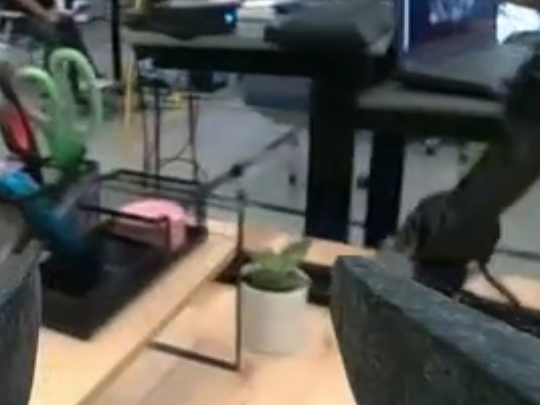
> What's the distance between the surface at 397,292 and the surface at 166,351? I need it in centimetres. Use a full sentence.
Going straight from the surface at 397,292 to the surface at 166,351 covers 64.7 centimetres.
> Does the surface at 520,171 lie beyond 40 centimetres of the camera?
Yes.
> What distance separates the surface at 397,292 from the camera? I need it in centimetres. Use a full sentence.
The camera is separated from the surface at 397,292 by 9.6 centimetres.
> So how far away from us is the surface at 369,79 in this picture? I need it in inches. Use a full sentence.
The distance between the lens and the surface at 369,79 is 41.6 inches.
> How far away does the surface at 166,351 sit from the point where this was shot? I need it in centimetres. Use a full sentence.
The camera is separated from the surface at 166,351 by 71.2 centimetres.
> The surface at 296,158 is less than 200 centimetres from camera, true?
No.
